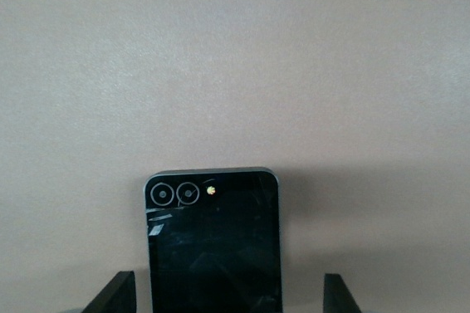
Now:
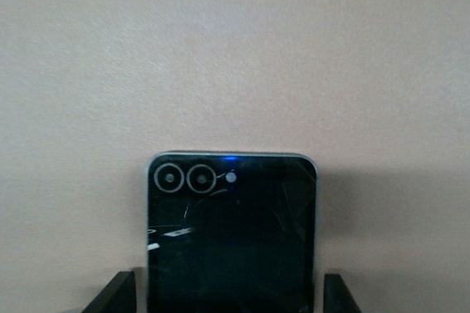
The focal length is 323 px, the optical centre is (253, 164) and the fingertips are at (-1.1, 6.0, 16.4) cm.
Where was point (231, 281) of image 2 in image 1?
[217, 269]
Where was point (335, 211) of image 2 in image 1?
[299, 203]
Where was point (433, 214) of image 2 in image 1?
[381, 203]
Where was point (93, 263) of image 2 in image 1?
[99, 262]
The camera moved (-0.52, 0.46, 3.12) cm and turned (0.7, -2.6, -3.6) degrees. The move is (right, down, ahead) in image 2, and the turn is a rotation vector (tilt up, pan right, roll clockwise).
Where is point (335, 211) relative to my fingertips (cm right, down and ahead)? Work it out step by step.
Same point in image 1: (299, 203)
Lens distortion: small
Without the rotation = (299, 203) rotated by (-0.7, 2.6, 3.6) degrees = (311, 211)
Disparity in x = 311 - 335 = -24 px
Pixels from centre = 311 - 253 = 58 px
Depth = (focal length * move right - pixels from centre * move ahead) / disparity = (323 * (-0.52) - 58 * 3.12) / (-24) = (-167.96 - 180.96) / (-24) = -348.92 / (-24) = 14.5 cm
Right of the camera = (x - centre x) * depth / focal length = (335 - 253) * 14.5 / 323 = 3.7 cm
Down from the camera = (y - centre y) * depth / focal length = (211 - 164) * 14.5 / 323 = 2.1 cm
From the fingertips = (right, down, depth) - fingertips = (3.7, 2.1, 14.5) - (-1.1, 6.0, 16.4) = (4.8, -3.9, -1.9) cm
Between the fingers? no
